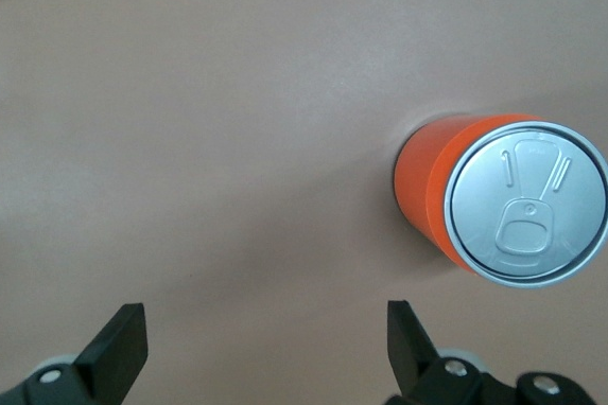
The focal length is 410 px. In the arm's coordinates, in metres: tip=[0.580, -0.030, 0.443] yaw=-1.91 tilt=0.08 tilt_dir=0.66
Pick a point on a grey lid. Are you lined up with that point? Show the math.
Grey lid: at (530, 201)
Going straight down, the gripper lands at: (305, 176)
Gap right in the image: about 0.225 m
Gap up in the image: about -0.002 m
Image right, in the arm's axes = (cos(yaw), sin(yaw)) = (cos(-1.91), sin(-1.91)) = (-0.333, -0.943)
Image up, in the arm's axes = (-sin(yaw), cos(yaw)) = (0.943, -0.333)
Move = gap right * image right + gap up * image up = 0.225 * (-0.333, -0.943) + (-0.002) * (0.943, -0.333) = (-0.077, -0.212) m
New position = tip + move = (0.580, -0.030) + (-0.077, -0.212) = (0.503, -0.242) m
Length of the move = sqrt((-0.077)^2 + (-0.212)^2) = 0.226 m
Lined up (within 0.02 m)? 0.226 >= 0.02, so no
